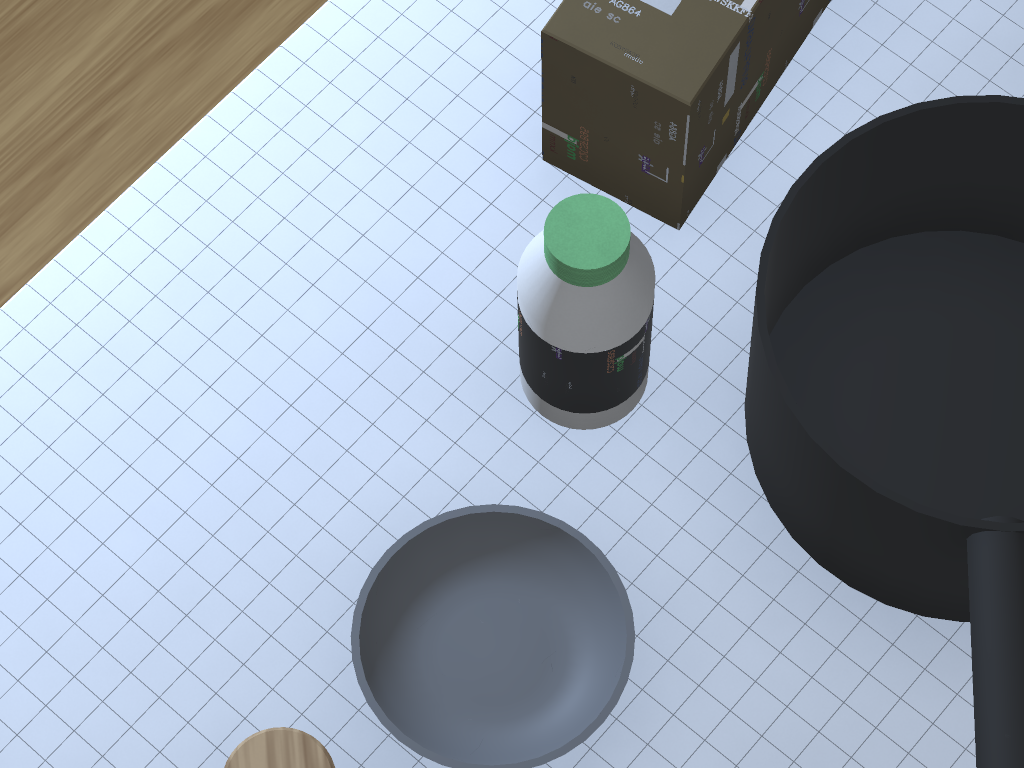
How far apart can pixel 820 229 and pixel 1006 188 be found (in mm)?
75

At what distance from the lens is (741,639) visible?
2.969 ft

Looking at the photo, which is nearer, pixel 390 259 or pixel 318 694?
pixel 318 694

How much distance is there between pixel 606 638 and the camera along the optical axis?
2.932ft

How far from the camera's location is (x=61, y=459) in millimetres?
940

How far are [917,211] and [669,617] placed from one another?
7.40 inches

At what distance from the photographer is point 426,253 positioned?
3.203 feet

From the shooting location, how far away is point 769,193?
3.233 feet

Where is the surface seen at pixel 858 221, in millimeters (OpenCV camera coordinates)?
(133, -62, 947)

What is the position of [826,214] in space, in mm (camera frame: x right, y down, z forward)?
(117, -63, 922)

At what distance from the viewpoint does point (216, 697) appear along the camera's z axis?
89.9 centimetres

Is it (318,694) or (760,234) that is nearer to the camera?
(318,694)

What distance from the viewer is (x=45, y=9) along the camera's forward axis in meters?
2.001

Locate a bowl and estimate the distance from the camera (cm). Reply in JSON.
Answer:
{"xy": [492, 638], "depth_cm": 90.3}

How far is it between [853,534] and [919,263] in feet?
0.472

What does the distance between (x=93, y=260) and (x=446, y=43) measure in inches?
6.73

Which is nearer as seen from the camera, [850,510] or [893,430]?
[850,510]

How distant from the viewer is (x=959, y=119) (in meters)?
0.901
